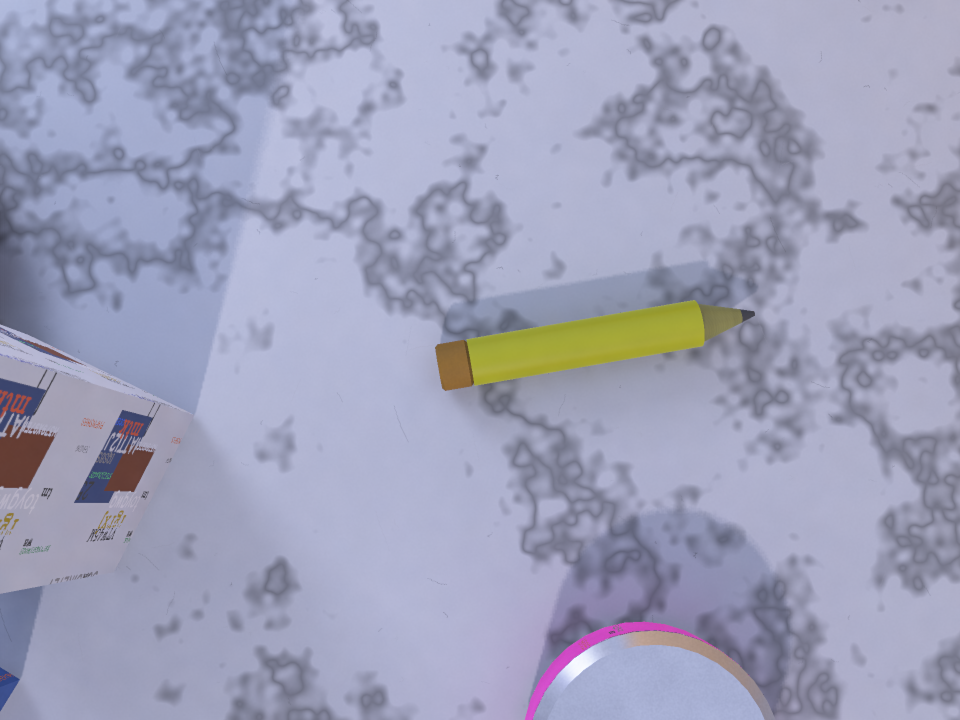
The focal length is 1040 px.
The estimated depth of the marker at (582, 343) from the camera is 15 in.
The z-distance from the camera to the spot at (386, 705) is 15 in.
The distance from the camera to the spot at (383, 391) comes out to 15 in.
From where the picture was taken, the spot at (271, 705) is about 15 in away.
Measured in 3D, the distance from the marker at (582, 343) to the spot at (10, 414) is 8 in.
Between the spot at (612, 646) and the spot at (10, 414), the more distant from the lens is the spot at (612, 646).
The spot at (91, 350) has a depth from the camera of 15 in.
